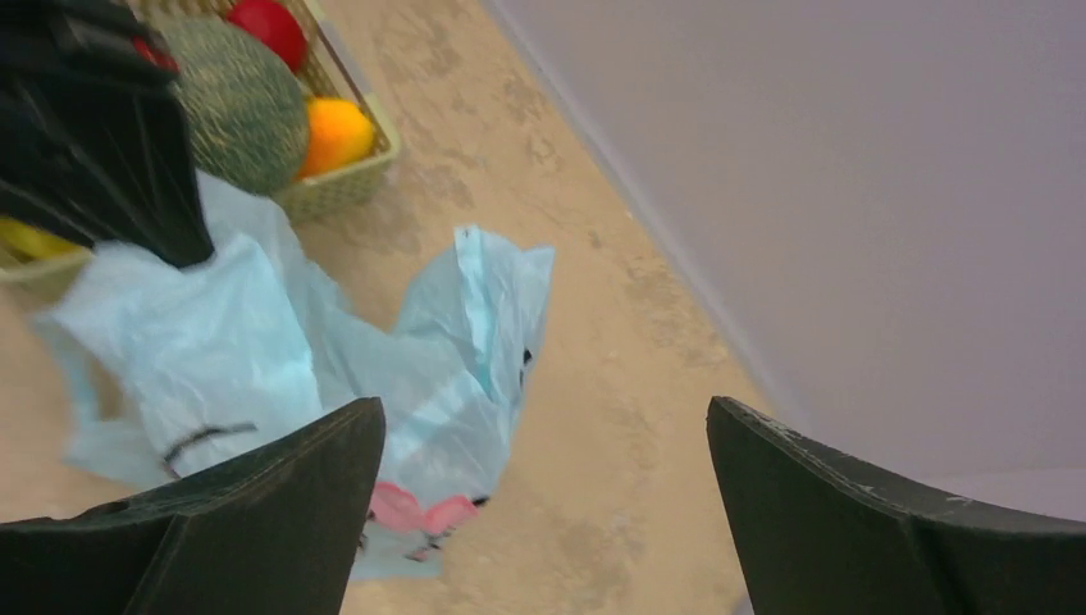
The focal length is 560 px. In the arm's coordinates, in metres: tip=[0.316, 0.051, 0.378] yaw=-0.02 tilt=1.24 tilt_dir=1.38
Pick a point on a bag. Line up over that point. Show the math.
Bag: at (232, 345)
Where the gripper would land: (439, 462)
Error right in the picture ≈ -0.084 m
Error up in the picture ≈ 0.032 m
Picture right, in the arm's axes = (cos(yaw), sin(yaw)) = (cos(-0.02), sin(-0.02)) = (1.000, -0.020)
Picture up, in the arm's axes = (-sin(yaw), cos(yaw)) = (0.020, 1.000)
Move = error right × picture right + error up × picture up = -0.084 × (1.000, -0.020) + 0.032 × (0.020, 1.000) = (-0.083, 0.034) m
New position = tip + move = (0.316, 0.051) + (-0.083, 0.034) = (0.233, 0.085) m
Length of the move = √((-0.083)² + 0.034²) = 0.090 m
Lined up to begin with (within 0.02 m)? 0.090 ≥ 0.02, so no
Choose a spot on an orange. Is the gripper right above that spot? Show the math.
Orange: at (341, 128)
Where the gripper would land: (439, 462)
Error right in the picture ≈ -0.061 m
Error up in the picture ≈ 0.275 m
Picture right, in the arm's axes = (cos(yaw), sin(yaw)) = (cos(-0.02), sin(-0.02)) = (1.000, -0.020)
Picture up, in the arm's axes = (-sin(yaw), cos(yaw)) = (0.020, 1.000)
Move = error right × picture right + error up × picture up = -0.061 × (1.000, -0.020) + 0.275 × (0.020, 1.000) = (-0.056, 0.276) m
New position = tip + move = (0.316, 0.051) + (-0.056, 0.276) = (0.260, 0.327) m
Length of the move = √((-0.056)² + 0.276²) = 0.282 m
Lined up (within 0.02 m)? 0.282 ≥ 0.02, so no
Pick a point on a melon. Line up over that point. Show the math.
Melon: at (236, 89)
Where the gripper would land: (439, 462)
Error right in the picture ≈ -0.122 m
Error up in the picture ≈ 0.218 m
Picture right, in the arm's axes = (cos(yaw), sin(yaw)) = (cos(-0.02), sin(-0.02)) = (1.000, -0.020)
Picture up, in the arm's axes = (-sin(yaw), cos(yaw)) = (0.020, 1.000)
Move = error right × picture right + error up × picture up = -0.122 × (1.000, -0.020) + 0.218 × (0.020, 1.000) = (-0.118, 0.220) m
New position = tip + move = (0.316, 0.051) + (-0.118, 0.220) = (0.198, 0.271) m
Length of the move = √((-0.118)² + 0.220²) = 0.250 m
Lined up to begin with (within 0.02 m)? 0.250 ≥ 0.02, so no
